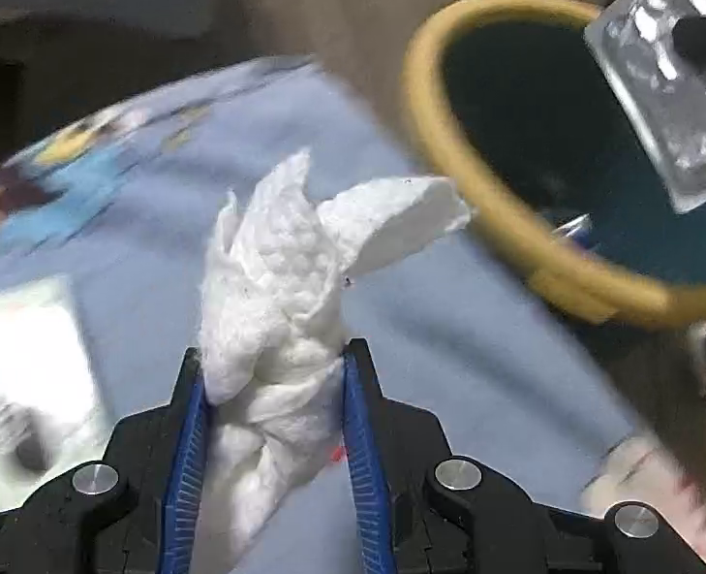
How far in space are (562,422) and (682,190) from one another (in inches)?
4.34

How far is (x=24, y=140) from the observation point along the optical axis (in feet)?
1.840

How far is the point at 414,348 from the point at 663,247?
28.6 centimetres

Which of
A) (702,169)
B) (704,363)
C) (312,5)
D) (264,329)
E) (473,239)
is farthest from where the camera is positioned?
(312,5)

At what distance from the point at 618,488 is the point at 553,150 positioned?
32.7 cm

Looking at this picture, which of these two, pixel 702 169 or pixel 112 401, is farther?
pixel 112 401

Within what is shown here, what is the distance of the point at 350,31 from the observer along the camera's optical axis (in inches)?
29.78

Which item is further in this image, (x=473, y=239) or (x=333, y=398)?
(x=473, y=239)

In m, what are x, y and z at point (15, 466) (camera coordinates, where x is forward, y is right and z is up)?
(0.189, -0.122, -0.070)

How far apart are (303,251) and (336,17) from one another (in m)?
0.750

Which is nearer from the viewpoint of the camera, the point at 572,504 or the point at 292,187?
the point at 292,187

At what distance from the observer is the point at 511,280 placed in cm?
28.1

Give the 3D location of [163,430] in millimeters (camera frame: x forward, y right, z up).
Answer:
(89, -29, -23)

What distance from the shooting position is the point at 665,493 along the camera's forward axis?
235 mm

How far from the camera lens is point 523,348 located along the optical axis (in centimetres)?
26.1

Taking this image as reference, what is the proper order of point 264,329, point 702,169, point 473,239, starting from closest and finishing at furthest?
point 264,329
point 702,169
point 473,239

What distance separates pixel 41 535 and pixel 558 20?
439mm

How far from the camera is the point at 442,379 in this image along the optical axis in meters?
0.254

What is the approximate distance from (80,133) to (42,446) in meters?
0.172

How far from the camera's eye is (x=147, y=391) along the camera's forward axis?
0.767ft

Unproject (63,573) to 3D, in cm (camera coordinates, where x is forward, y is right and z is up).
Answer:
(5.6, -3.1, -3.4)

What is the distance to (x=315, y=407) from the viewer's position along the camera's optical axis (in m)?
0.109

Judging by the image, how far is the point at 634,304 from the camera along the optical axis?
25.7 centimetres
